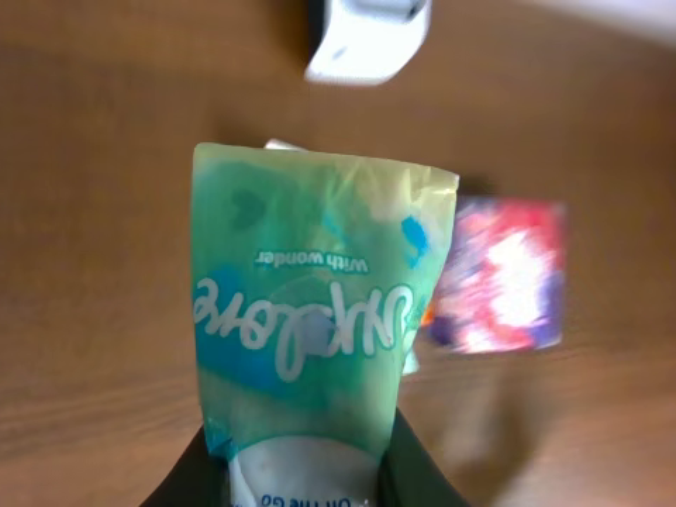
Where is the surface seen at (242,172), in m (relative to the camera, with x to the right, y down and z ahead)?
(-0.016, -0.014, 0.077)

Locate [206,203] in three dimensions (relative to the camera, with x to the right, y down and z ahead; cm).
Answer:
(-2.2, -0.8, 7.6)

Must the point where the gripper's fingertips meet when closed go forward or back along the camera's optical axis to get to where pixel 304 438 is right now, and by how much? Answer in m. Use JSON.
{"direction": "back", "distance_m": 0.025}

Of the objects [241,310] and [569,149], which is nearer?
[241,310]

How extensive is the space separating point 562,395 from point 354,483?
54.1cm

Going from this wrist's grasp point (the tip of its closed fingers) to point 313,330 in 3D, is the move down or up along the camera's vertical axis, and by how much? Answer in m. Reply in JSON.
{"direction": "up", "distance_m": 0.022}

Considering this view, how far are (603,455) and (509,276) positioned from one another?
1.024 ft

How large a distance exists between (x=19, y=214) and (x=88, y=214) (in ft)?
0.139

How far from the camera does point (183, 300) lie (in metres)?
0.341

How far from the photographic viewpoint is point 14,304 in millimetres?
289

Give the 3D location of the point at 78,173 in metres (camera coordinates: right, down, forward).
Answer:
(-0.184, -0.056, 0.312)

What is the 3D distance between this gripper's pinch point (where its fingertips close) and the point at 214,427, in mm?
29

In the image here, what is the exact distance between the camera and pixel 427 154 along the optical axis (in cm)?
46.0

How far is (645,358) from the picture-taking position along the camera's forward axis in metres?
0.609

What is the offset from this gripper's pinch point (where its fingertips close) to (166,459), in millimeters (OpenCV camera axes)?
(-120, 118, 233)

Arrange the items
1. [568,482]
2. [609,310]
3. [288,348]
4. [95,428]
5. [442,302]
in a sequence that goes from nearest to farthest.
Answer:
[288,348]
[95,428]
[442,302]
[568,482]
[609,310]

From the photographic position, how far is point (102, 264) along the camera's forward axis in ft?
1.036

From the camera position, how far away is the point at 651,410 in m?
0.609

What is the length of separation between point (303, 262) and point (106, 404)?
1.001 feet

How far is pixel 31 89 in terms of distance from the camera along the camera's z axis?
11.86 inches

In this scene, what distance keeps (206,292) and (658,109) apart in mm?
771

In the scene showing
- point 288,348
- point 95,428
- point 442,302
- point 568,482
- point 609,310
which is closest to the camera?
point 288,348

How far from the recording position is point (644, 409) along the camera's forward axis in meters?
0.601

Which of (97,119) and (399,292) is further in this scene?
(97,119)

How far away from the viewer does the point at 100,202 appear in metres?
0.318

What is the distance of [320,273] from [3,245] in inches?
12.11
